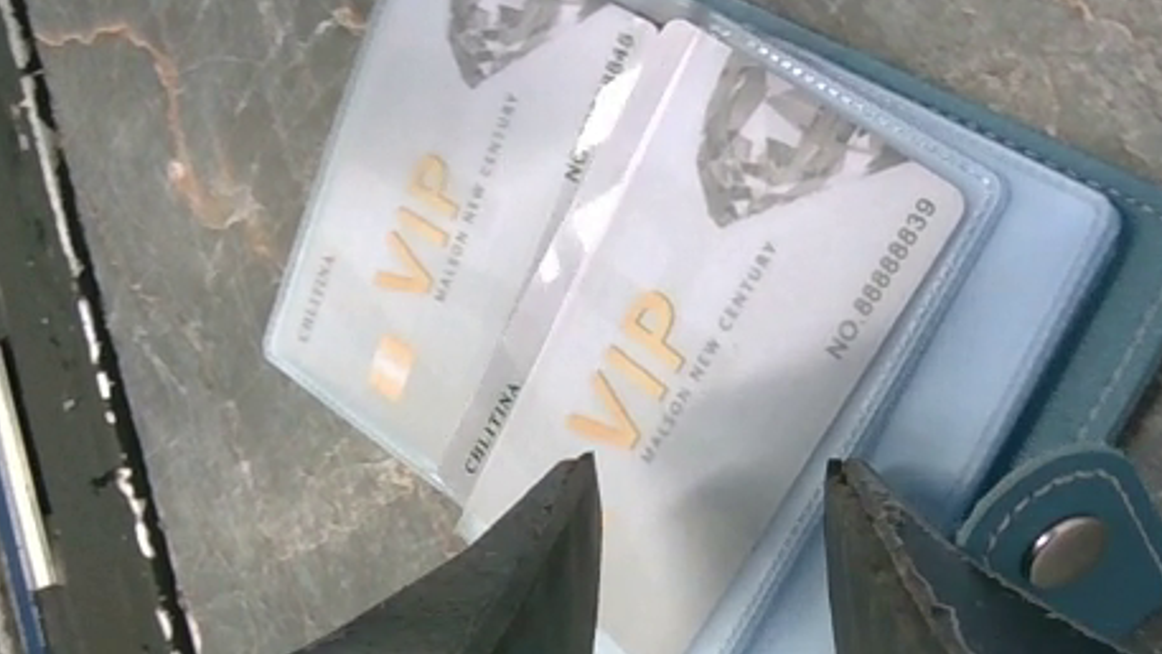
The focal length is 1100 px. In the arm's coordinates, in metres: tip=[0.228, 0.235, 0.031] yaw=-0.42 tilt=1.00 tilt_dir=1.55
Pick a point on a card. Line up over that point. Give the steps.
Card: pixel (784, 225)
Going straight down, the gripper lands at: (747, 474)
Error right in the picture ≈ 0.006 m
Error up in the picture ≈ 0.035 m
Picture right, in the arm's axes = (cos(yaw), sin(yaw)) = (cos(-0.42), sin(-0.42)) = (0.913, -0.408)
Picture up, in the arm's axes = (-sin(yaw), cos(yaw)) = (0.408, 0.913)
Move = error right * picture right + error up * picture up = 0.006 * (0.913, -0.408) + 0.035 * (0.408, 0.913) = (0.020, 0.030) m
New position = tip + move = (0.228, 0.235) + (0.020, 0.030) = (0.248, 0.265) m
Length of the move = sqrt(0.020^2 + 0.030^2) = 0.036 m
Lined up already (within 0.02 m)? 0.036 >= 0.02, so no
